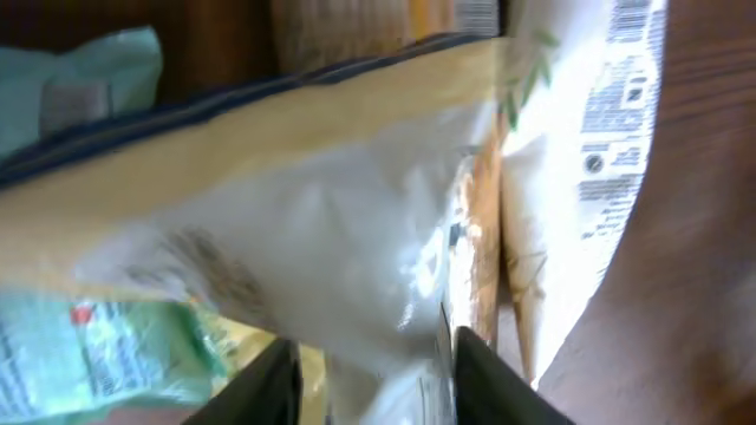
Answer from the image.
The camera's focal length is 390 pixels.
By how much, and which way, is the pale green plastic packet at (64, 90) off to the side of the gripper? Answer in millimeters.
Left 83 mm.
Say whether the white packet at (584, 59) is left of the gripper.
No.
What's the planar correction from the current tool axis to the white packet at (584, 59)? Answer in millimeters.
Right 76 mm and up 61 mm.
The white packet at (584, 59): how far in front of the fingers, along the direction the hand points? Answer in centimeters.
8.1 cm.
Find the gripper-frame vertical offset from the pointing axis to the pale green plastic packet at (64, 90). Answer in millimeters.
Up 57 mm.
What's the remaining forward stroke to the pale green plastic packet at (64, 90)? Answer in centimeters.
3.4 cm.
